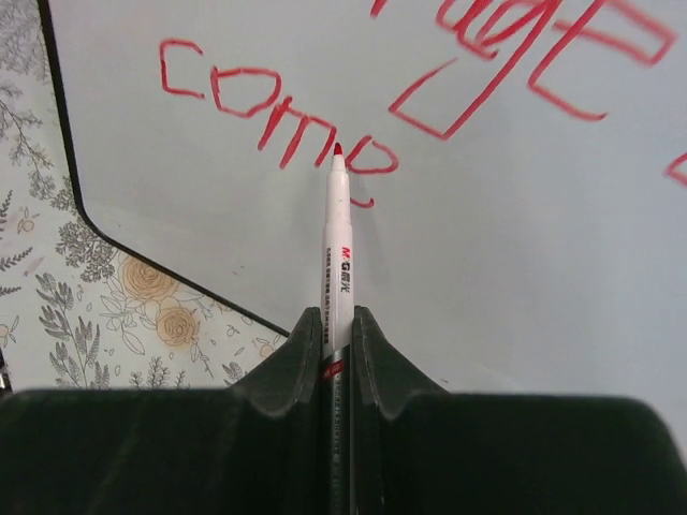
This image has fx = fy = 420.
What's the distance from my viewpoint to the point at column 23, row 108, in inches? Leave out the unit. 11.7
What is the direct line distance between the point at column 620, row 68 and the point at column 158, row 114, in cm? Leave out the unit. 19.1
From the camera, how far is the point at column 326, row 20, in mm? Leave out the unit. 147
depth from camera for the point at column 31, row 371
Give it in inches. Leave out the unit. 11.0
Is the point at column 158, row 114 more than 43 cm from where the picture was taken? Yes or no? No.
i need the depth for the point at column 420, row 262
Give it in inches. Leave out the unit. 7.8
